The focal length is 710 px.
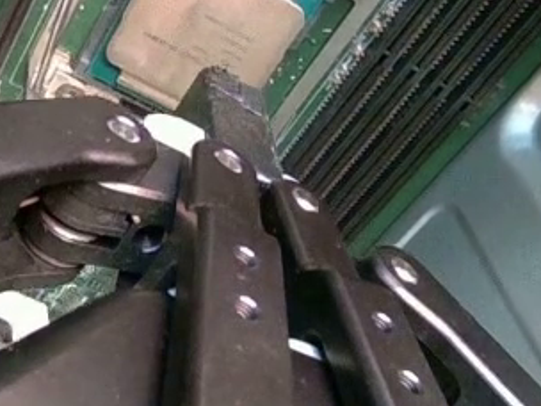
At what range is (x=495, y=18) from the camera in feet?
0.659

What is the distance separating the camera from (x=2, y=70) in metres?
0.191

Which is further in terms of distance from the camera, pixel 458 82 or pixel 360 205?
pixel 360 205

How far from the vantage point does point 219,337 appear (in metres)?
0.076

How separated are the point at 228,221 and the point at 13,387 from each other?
0.043 m

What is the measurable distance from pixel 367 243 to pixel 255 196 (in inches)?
5.23

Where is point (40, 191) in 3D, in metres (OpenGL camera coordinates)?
(-0.035, 0.002, -0.103)

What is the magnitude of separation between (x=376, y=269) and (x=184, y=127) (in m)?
0.044

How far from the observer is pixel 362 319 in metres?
0.096

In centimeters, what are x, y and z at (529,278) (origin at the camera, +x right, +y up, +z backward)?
(6.4, -1.9, -19.0)

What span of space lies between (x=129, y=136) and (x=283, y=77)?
0.332 feet

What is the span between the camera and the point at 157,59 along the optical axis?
18.7cm

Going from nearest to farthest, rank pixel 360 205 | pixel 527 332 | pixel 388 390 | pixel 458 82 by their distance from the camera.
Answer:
pixel 388 390 → pixel 527 332 → pixel 458 82 → pixel 360 205

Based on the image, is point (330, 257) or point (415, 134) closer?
point (330, 257)

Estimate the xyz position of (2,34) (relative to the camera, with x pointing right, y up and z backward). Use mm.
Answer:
(-73, 46, -183)

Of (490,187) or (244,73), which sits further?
(490,187)

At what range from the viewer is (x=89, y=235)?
0.109 meters

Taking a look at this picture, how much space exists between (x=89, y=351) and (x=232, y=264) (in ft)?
0.078

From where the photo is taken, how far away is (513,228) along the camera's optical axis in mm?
201

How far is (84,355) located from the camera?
0.235 ft

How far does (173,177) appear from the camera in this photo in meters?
0.118

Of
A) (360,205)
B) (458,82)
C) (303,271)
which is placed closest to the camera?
(303,271)
